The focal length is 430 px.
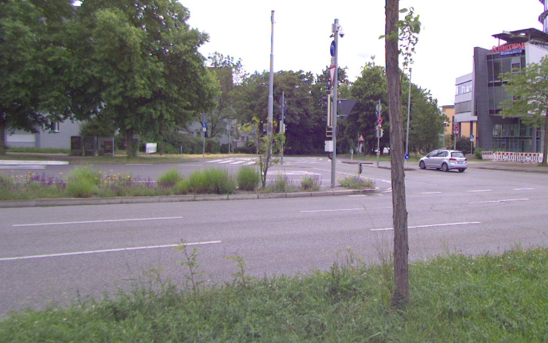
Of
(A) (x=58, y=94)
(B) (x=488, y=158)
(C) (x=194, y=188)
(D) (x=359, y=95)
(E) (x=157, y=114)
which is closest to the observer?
(C) (x=194, y=188)

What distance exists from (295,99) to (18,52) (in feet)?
143

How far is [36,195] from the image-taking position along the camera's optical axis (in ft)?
39.4

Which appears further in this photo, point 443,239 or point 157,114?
point 157,114

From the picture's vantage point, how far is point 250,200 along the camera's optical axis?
13.3m

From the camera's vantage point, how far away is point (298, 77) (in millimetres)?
74156

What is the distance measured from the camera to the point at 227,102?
211 ft

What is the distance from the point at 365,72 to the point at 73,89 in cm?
3624

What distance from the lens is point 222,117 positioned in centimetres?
7168

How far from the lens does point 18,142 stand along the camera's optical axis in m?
46.3

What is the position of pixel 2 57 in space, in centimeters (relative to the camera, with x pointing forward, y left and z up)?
(2524, 1495, 611)

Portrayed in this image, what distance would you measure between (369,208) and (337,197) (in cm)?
234

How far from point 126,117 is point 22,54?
6.62m

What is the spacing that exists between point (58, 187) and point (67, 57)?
1769 cm

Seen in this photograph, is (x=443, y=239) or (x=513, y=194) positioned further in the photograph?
(x=513, y=194)

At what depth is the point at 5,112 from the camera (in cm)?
2823

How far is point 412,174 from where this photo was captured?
2554cm

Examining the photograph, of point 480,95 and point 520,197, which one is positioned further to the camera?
point 480,95

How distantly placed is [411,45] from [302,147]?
226ft

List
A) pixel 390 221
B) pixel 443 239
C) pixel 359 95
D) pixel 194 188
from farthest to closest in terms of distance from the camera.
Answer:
pixel 359 95, pixel 194 188, pixel 443 239, pixel 390 221

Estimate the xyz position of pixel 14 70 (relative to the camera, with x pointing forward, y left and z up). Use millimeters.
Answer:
(26144, 14840, 5596)

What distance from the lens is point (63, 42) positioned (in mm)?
27136

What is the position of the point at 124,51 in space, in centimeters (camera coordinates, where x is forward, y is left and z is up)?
(2634, 881, 686)
